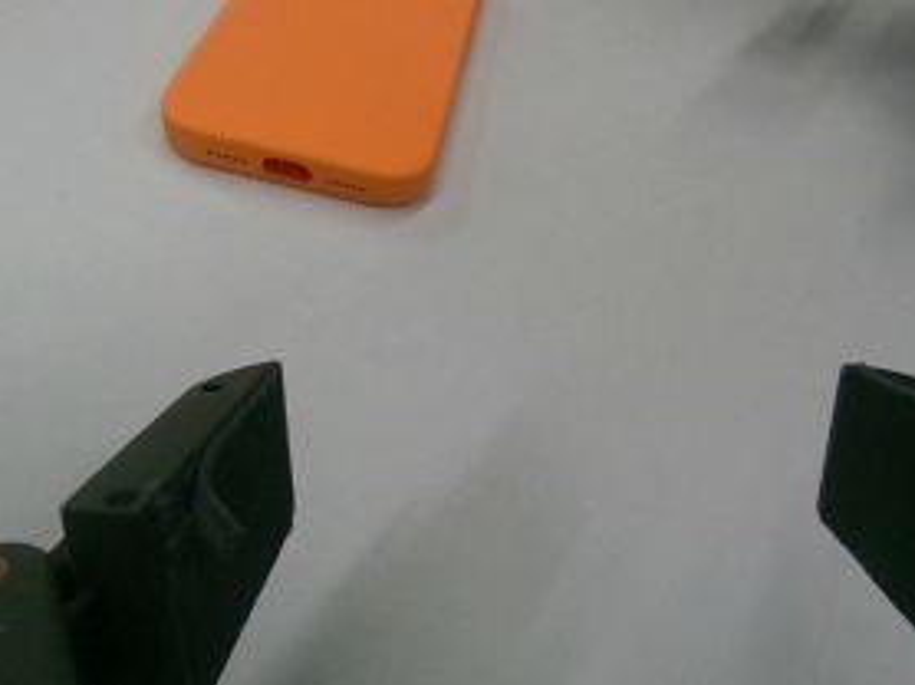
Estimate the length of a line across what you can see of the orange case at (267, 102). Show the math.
True size ≈ 8.0 cm
Opposite edges: (166, 102), (452, 102)
Size in the image = 452 - 166 = 286 px
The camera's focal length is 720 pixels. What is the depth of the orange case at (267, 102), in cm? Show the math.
Distance from the camera = focal length * true size / size in the image = 720 * 8.0 / 286 = 20.1 cm
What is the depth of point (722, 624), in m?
0.15
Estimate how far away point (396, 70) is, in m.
0.22
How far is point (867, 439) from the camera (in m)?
0.09
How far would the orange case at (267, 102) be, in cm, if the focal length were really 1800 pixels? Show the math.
Distance from the camera = focal length * true size / size in the image = 1800 * 8.0 / 286 = 50.3 cm
